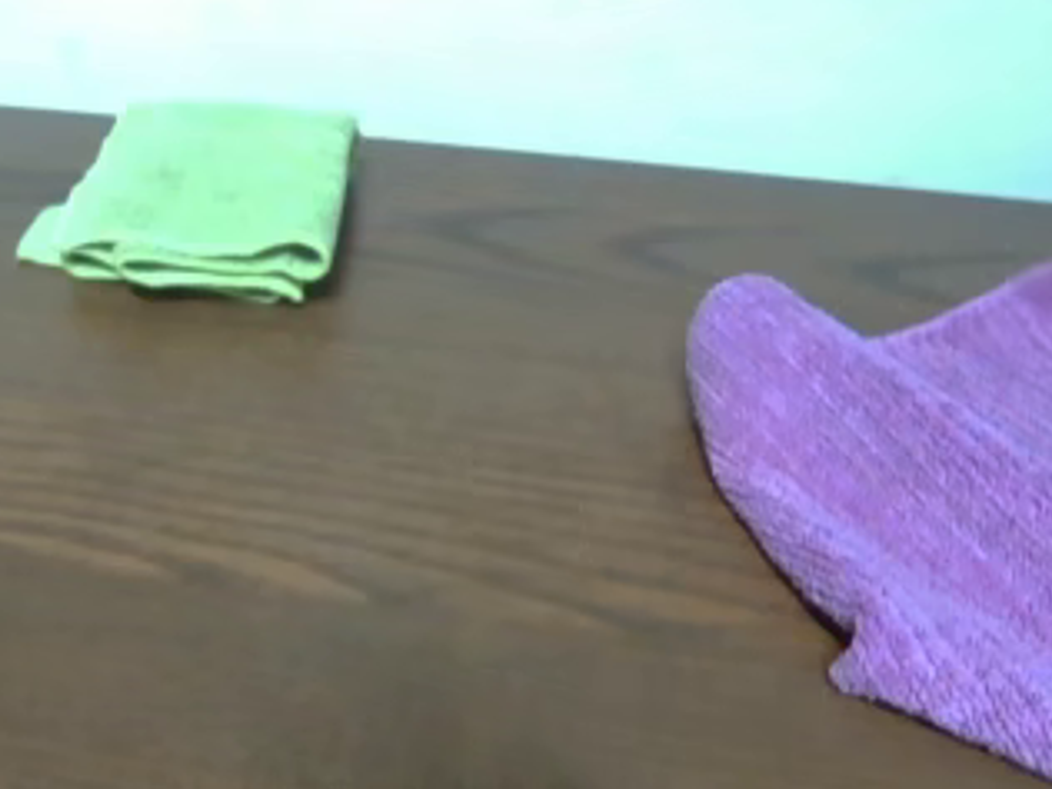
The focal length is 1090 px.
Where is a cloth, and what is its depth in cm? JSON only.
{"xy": [208, 201], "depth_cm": 46.1}
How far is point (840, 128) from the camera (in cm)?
58.1
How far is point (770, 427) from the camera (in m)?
0.386
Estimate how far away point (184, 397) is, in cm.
40.3
